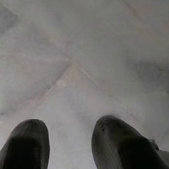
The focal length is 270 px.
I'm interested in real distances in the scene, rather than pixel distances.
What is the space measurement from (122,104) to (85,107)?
0.286ft

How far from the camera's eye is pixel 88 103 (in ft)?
2.182

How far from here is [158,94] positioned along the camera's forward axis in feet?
2.173

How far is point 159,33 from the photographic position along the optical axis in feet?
2.223

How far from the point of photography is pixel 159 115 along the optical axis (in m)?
0.658

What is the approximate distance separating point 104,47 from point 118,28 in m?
0.057

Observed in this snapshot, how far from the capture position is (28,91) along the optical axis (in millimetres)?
673

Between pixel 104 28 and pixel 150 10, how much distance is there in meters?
0.116

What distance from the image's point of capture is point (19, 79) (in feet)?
2.223

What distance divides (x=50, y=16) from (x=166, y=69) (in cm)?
31.2

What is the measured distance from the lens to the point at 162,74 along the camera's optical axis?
2.187 feet

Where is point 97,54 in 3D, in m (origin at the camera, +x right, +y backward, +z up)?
(0.030, -0.677, 0.073)

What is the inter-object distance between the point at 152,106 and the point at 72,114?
0.627ft

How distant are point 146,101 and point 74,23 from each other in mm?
259

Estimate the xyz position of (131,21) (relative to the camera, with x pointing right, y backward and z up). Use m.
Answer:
(0.112, -0.682, 0.151)

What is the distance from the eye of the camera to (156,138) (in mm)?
653

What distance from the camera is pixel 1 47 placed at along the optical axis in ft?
2.257

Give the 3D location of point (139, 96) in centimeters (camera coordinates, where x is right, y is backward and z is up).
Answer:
(12.9, -66.3, -3.0)
